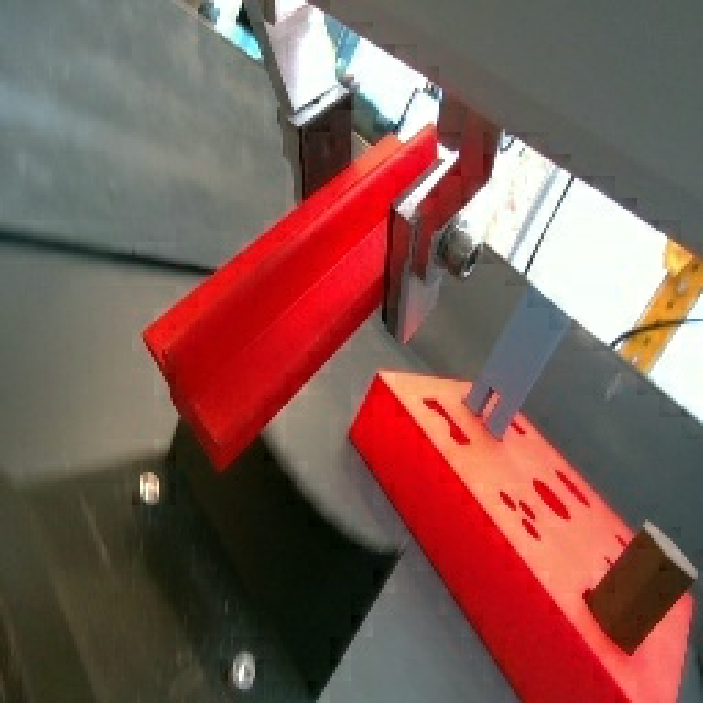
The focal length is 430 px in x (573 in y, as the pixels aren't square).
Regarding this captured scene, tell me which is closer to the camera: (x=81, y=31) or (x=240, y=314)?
(x=240, y=314)

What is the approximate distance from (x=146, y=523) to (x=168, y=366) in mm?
114

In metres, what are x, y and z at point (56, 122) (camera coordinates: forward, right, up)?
(0.312, -0.211, 0.127)

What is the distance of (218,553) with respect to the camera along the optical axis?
199 millimetres

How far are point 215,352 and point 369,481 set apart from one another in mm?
234

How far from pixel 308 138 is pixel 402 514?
237mm

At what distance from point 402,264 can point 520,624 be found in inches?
8.56

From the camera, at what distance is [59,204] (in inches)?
12.04

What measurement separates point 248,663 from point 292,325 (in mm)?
110

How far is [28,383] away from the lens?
215 mm

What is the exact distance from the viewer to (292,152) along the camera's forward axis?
131 mm

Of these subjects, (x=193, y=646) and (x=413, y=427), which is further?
(x=413, y=427)

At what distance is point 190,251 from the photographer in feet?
1.299

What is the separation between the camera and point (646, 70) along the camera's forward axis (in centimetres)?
5.2

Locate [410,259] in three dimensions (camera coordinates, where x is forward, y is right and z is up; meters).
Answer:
(0.114, 0.018, 0.018)

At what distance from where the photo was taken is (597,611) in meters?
0.254

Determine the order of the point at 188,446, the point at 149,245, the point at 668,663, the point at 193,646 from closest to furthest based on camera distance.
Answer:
the point at 193,646 → the point at 188,446 → the point at 668,663 → the point at 149,245

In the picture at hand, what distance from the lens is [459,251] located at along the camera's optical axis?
111 millimetres

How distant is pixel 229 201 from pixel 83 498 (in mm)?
310

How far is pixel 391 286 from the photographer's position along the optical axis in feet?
0.401

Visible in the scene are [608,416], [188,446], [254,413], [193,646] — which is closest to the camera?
[254,413]

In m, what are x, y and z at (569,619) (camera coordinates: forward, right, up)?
(0.238, 0.127, -0.113)

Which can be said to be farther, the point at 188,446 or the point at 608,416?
the point at 608,416
